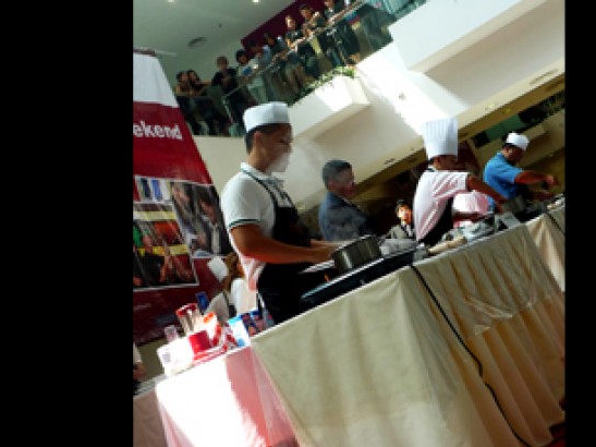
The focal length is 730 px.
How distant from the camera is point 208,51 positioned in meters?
13.0

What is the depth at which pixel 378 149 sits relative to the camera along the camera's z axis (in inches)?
393

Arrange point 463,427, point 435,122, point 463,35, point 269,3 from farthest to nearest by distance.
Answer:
point 269,3 → point 463,35 → point 435,122 → point 463,427

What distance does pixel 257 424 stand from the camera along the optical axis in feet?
8.07

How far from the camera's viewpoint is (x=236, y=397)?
96.7 inches

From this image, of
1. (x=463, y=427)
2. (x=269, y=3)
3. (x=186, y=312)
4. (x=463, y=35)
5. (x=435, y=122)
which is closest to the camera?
(x=463, y=427)

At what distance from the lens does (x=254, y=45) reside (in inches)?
475

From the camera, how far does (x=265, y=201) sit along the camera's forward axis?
254 centimetres

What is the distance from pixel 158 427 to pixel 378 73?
7366 mm

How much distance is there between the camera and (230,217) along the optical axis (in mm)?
2442

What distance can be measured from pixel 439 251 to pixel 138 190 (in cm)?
409

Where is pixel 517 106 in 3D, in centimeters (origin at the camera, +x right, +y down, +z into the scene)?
(372, -199, 1220)

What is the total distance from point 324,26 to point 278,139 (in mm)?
6933

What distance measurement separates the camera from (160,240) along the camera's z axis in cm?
619

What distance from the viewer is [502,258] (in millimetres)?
2423

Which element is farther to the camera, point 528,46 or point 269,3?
point 269,3

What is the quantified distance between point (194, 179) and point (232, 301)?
4.33 feet

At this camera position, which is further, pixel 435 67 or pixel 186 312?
pixel 435 67

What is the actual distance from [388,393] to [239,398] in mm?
818

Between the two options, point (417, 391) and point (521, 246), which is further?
point (521, 246)

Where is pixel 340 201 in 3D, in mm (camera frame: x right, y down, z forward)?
(248, -131, 4251)

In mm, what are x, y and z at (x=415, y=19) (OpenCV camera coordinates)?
(1442, -2507, 8871)

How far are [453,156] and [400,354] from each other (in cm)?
266
